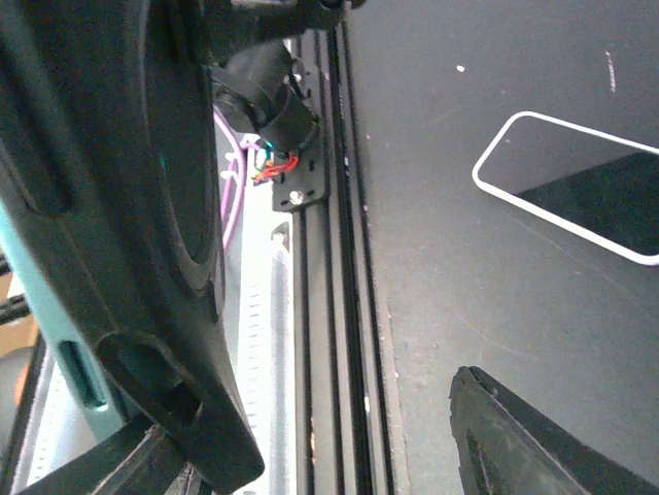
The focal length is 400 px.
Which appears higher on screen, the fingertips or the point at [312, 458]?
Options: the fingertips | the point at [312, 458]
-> the fingertips
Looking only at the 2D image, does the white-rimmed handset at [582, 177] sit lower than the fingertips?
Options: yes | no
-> no
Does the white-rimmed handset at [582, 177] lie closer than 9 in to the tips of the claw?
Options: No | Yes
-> No
